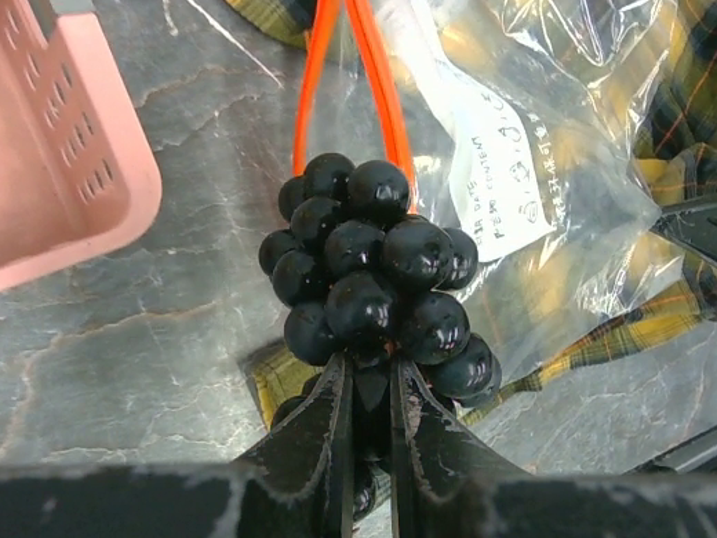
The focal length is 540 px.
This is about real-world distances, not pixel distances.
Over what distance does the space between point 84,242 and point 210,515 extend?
14.2 centimetres

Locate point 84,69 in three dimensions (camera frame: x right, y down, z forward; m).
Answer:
(-0.077, -0.056, 0.157)

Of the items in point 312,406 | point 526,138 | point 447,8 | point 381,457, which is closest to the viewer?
point 312,406

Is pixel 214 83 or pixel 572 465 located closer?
pixel 214 83

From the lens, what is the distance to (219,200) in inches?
10.26

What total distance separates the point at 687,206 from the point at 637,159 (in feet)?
0.385

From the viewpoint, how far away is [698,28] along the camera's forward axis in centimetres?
50.0

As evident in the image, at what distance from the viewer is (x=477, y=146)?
0.750ft

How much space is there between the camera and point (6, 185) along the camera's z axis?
214 millimetres

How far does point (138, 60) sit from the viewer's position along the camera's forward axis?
244 mm

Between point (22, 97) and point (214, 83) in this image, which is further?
point (214, 83)

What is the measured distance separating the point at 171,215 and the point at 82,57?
9.9cm

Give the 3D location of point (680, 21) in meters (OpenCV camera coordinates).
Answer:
(0.295, -0.227, 0.486)

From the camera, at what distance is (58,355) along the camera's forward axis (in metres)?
0.223

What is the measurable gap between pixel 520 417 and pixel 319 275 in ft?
0.894

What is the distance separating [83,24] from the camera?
0.157 meters

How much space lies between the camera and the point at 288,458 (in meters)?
0.079

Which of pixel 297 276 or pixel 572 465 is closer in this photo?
pixel 297 276

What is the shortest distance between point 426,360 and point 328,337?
2.6 centimetres

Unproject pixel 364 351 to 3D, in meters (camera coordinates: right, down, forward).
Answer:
(0.002, 0.021, 0.136)

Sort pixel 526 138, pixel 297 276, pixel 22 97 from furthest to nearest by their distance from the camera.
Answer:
pixel 526 138
pixel 22 97
pixel 297 276

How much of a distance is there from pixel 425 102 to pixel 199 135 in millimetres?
107

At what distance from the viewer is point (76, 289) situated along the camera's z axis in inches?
8.94
